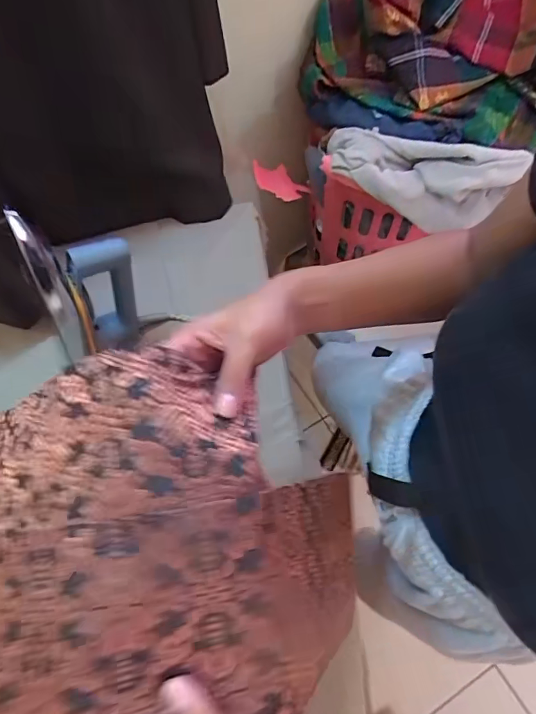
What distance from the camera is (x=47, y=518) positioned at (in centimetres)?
26.5

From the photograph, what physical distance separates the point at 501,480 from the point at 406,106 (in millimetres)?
529

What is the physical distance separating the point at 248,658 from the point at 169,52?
56.9cm

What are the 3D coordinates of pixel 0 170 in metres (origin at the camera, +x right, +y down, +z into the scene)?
(-0.303, -0.209, 0.534)

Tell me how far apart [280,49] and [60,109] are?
41.0cm

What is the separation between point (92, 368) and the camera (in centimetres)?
29.0

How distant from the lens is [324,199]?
0.727 metres

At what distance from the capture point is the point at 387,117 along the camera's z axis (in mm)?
637

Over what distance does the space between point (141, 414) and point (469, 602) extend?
325 millimetres

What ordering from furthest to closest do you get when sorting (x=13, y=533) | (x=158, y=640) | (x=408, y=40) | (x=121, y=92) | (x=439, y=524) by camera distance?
(x=408, y=40) > (x=121, y=92) > (x=439, y=524) > (x=13, y=533) > (x=158, y=640)

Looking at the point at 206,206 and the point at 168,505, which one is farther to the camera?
the point at 206,206

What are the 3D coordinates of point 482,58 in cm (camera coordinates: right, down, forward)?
(29.4, -40.4, 63.4)

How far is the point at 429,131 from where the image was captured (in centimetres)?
60.9

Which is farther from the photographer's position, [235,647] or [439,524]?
[439,524]

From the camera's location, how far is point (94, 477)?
26.4 cm

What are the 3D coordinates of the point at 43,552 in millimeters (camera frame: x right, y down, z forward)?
(-131, 116, 255)

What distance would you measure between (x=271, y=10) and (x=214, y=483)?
0.722m

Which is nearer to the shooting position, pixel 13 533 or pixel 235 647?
pixel 235 647

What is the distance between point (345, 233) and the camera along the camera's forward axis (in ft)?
2.429

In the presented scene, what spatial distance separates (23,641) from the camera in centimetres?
24.0

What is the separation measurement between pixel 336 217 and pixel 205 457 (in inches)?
22.25

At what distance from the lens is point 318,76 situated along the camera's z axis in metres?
0.664

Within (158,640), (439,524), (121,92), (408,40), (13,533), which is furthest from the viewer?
(408,40)
